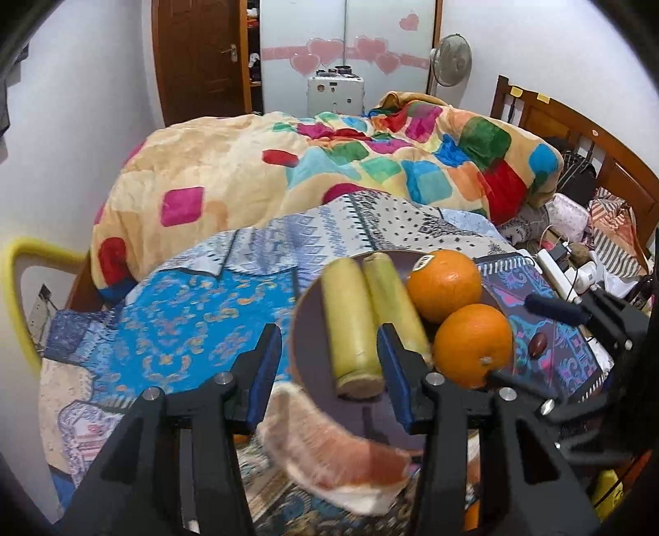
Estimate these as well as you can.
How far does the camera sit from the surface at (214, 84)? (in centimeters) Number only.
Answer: 170.4
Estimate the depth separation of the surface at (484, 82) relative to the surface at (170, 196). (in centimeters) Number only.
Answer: 72.6
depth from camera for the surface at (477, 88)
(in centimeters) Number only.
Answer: 122.4
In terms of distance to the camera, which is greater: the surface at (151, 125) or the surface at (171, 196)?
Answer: surface at (151, 125)
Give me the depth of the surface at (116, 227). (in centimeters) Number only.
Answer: 39.2
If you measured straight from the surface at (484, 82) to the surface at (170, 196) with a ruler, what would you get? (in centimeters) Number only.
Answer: 189.3
